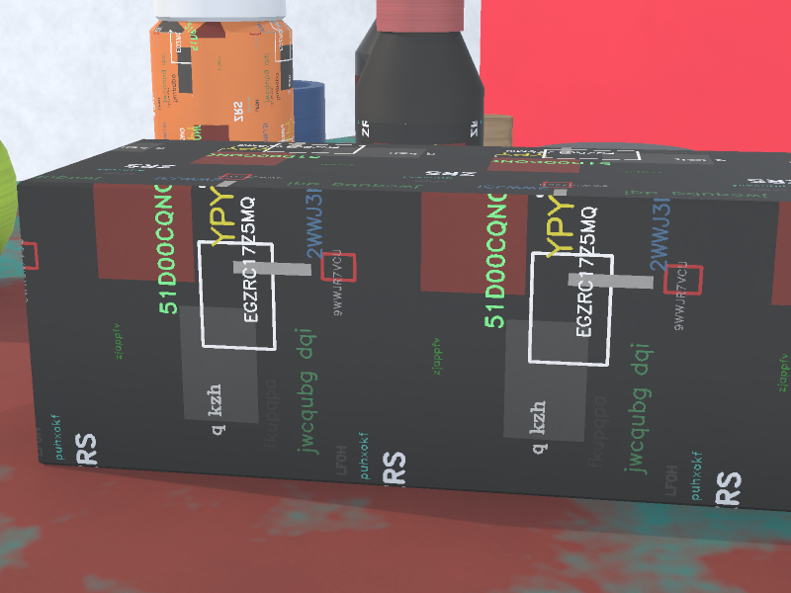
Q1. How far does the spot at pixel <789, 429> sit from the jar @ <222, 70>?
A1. 15.4 in

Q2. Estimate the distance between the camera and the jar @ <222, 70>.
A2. 22.7 in

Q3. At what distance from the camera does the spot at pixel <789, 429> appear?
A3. 9.8 in

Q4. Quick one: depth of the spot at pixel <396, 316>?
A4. 10.0 in

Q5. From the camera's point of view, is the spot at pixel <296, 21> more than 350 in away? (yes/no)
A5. no

